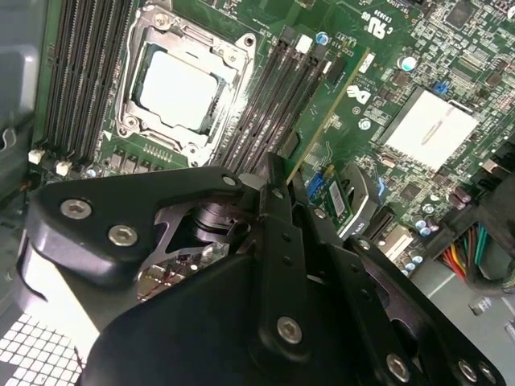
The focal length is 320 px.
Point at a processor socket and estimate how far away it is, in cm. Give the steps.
Pixel: (187, 76)
Opposite edges: (123, 70), (243, 106)
Span in pixels = sqrt((243 - 123)**2 + (106 - 70)**2) = 125 px
Physical span ~ 8.1 cm
Distance = focal length * physical span / span in pixels = 320 * 8.1 / 125 = 20.7 cm
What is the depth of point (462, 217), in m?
0.231
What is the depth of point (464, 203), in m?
0.231
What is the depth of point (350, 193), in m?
0.190
